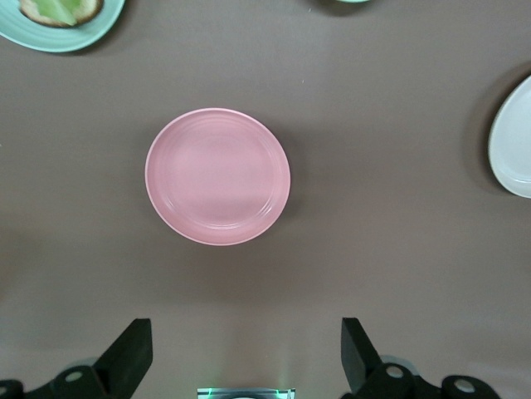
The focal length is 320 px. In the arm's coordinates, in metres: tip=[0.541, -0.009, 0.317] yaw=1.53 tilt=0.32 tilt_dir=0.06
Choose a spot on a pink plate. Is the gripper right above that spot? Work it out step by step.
Pink plate: at (218, 168)
Where the gripper would land: (252, 157)
Error right in the picture ≈ -0.049 m
Error up in the picture ≈ -0.014 m
Picture right, in the arm's axes = (cos(yaw), sin(yaw)) = (cos(1.53), sin(1.53)) = (0.041, 0.999)
Picture up, in the arm's axes = (-sin(yaw), cos(yaw)) = (-0.999, 0.041)
Move = error right × picture right + error up × picture up = -0.049 × (0.041, 0.999) + (-0.014) × (-0.999, 0.041) = (0.012, -0.050) m
Target = tip + move = (0.541, -0.009) + (0.012, -0.050) = (0.553, -0.059) m
Distance to move = √(0.012² + (-0.050)²) = 0.051 m
Lined up (within 0.02 m)? 0.051 ≥ 0.02, so no
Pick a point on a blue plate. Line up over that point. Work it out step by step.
Blue plate: at (36, 36)
Where the gripper would land: (252, 157)
Error right in the picture ≈ -0.250 m
Error up in the picture ≈ 0.157 m
Picture right, in the arm's axes = (cos(yaw), sin(yaw)) = (cos(1.53), sin(1.53)) = (0.041, 0.999)
Picture up, in the arm's axes = (-sin(yaw), cos(yaw)) = (-0.999, 0.041)
Move = error right × picture right + error up × picture up = -0.250 × (0.041, 0.999) + 0.157 × (-0.999, 0.041) = (-0.167, -0.243) m
Target = tip + move = (0.541, -0.009) + (-0.167, -0.243) = (0.374, -0.252) m
Distance to move = √((-0.167)² + (-0.243)²) = 0.295 m
Lined up already (within 0.02 m)? 0.295 ≥ 0.02, so no
